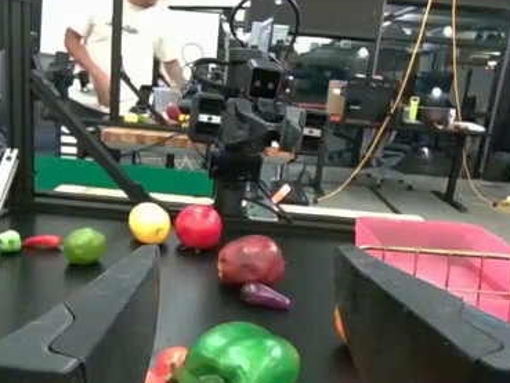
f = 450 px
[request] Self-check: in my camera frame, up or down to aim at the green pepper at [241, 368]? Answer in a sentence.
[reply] In the wrist camera image, pointing straight at the green pepper at [241, 368] requires the gripper to move down.
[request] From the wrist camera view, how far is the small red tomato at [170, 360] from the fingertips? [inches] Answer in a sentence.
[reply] The small red tomato at [170, 360] is located 11.0 inches from the end effector's fingertips.
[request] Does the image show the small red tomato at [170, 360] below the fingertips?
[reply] Yes.
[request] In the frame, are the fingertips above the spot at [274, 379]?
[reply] Yes.
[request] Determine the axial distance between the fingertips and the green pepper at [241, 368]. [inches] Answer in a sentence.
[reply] Projected onto the approach axis, the distance from the fingertips to the green pepper at [241, 368] comes to 5.5 inches.
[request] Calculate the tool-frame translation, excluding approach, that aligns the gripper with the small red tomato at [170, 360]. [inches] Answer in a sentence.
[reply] The in-plane displacement from the gripper axis to the small red tomato at [170, 360] amounts to 1.9 inches to the left and 7.7 inches down.
